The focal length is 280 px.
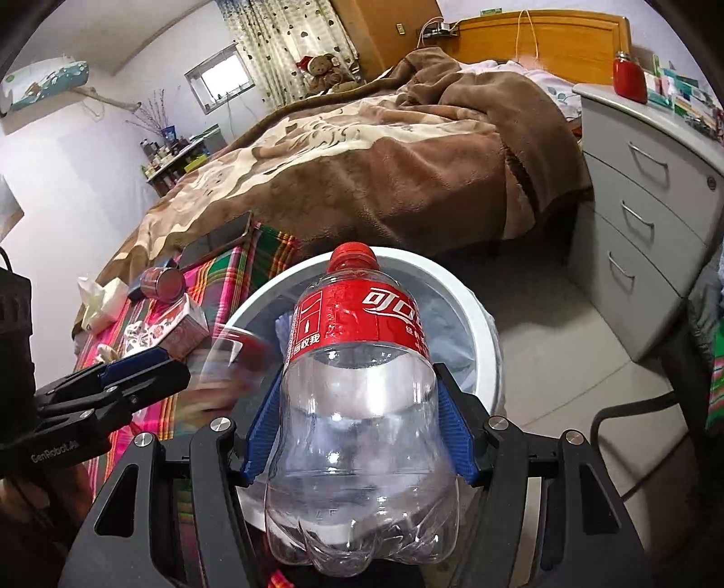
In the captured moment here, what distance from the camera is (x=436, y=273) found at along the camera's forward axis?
0.205 meters

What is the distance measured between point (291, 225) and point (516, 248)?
28.66 inches

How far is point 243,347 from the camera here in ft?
0.819

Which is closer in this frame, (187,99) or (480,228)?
(480,228)

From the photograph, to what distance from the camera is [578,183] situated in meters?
0.445

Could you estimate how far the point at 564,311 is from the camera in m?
0.630

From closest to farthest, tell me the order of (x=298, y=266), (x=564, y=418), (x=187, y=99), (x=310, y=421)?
(x=310, y=421) < (x=298, y=266) < (x=564, y=418) < (x=187, y=99)

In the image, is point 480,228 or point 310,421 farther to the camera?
point 480,228

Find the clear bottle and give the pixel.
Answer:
(358, 406)

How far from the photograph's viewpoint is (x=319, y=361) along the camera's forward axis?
0.087 meters

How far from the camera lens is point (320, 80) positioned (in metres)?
1.857

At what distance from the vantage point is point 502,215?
1.738ft

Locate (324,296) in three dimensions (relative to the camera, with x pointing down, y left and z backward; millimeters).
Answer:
(-2, 11, -106)

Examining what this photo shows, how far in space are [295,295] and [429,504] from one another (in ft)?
0.795

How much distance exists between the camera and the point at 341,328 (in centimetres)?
9.2

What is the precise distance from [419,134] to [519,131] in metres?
0.232

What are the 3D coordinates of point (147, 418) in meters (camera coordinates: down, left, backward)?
(0.129, 0.227, -0.223)

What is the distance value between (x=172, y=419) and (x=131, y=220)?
229.7 cm
